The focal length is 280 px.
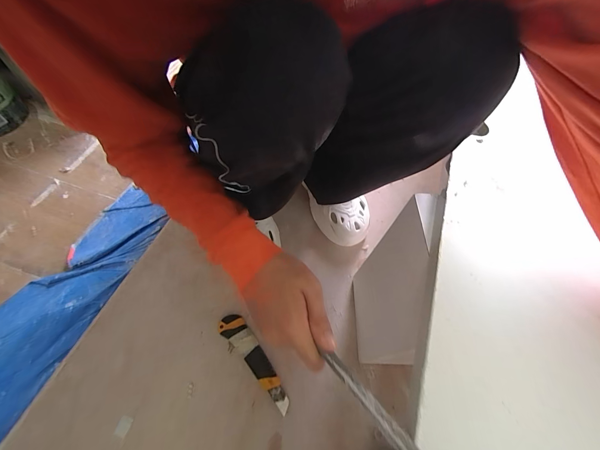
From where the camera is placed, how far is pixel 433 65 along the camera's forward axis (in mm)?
265

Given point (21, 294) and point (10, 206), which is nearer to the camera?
point (21, 294)

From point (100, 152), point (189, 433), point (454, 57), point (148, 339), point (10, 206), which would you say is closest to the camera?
point (454, 57)

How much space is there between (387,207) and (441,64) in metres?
0.398

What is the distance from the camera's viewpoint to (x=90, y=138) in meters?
0.706

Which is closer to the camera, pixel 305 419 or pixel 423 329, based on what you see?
pixel 423 329

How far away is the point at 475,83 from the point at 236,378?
0.483m

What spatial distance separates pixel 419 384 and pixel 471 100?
24.0 cm

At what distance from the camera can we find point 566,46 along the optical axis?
0.551ft

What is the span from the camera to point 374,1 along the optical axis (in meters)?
0.241

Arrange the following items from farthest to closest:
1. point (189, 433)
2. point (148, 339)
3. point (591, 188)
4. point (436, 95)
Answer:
point (148, 339) → point (189, 433) → point (436, 95) → point (591, 188)

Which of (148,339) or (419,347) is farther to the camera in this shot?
(148,339)

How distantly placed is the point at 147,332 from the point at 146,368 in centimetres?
5.4

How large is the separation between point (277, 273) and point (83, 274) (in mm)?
460

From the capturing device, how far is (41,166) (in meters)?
0.643

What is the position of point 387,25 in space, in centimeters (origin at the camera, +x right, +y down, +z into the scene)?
(8.8, -20.0, 27.9)

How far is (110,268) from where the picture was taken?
1.747ft

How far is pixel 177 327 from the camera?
0.462 meters

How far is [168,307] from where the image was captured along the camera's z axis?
478 millimetres

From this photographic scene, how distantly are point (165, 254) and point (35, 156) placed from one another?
0.448m

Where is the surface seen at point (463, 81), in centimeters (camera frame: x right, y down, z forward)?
(14.7, -12.9, 25.0)

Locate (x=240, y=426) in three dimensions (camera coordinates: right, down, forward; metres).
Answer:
(-0.086, 0.291, 0.399)

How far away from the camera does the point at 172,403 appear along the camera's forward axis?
0.408 meters
